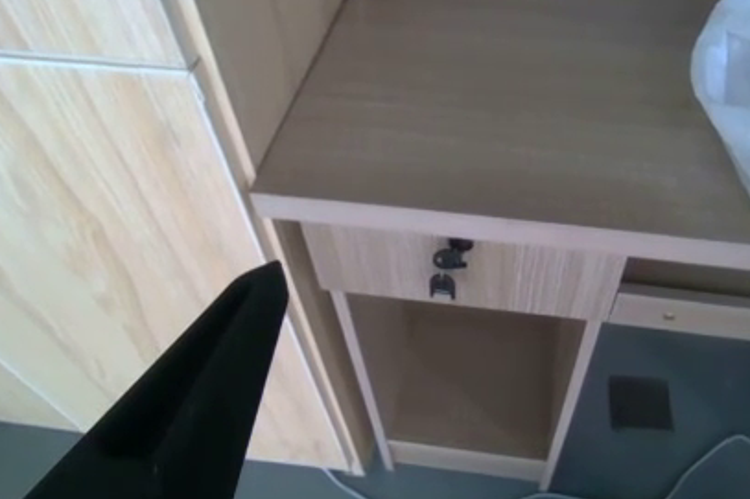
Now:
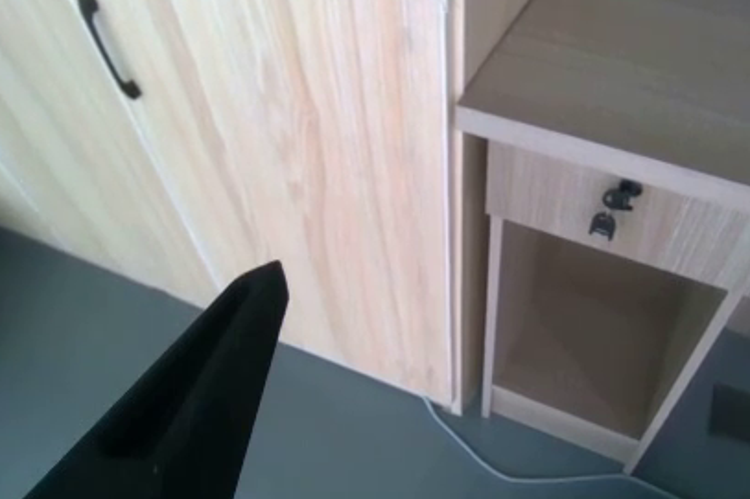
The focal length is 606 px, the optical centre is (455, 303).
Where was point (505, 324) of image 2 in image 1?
[383, 380]
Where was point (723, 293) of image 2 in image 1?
[583, 322]
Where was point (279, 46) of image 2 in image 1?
[25, 160]
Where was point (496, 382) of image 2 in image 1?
[390, 436]
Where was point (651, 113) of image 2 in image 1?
[463, 161]
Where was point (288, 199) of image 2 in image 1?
[100, 312]
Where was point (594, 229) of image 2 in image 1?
[434, 290]
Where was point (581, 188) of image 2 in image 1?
[411, 253]
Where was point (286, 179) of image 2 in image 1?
[89, 293]
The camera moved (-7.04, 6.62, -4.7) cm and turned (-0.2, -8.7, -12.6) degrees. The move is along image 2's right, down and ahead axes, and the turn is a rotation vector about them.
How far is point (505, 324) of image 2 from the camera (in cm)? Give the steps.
Same point in image 1: (383, 380)
Lens distortion: small
Corrected for the turn = (383, 380) rotated by (0.2, 8.7, 12.6) degrees = (460, 370)
Shift in y = 370 − 324 = 46 px
Pixels from centre = 370 − 303 = 67 px
Depth = (focal length × move down − pixels from centre × move ahead) / shift = (606 × 6.62 − 67 × (-4.7)) / 46 = (4011.72 − (-314.9)) / 46 = 4326.62 / 46 = 94.1 cm
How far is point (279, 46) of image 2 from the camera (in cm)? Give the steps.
Same point in image 1: (25, 160)
Lens distortion: small
Corrected for the turn = (25, 160) rotated by (0.2, 8.7, 12.6) degrees = (187, 96)
Shift in x = 187 − 279 = -92 px
Pixels from centre = 187 − 455 = -268 px
Depth = (focal length × move right − pixels from centre × move ahead) / shift = (606 × (-7.04) − (-268) × (-4.7)) / (-92) = (-4266.24 − 1259.6) / (-92) = -5525.84 / (-92) = 60.1 cm
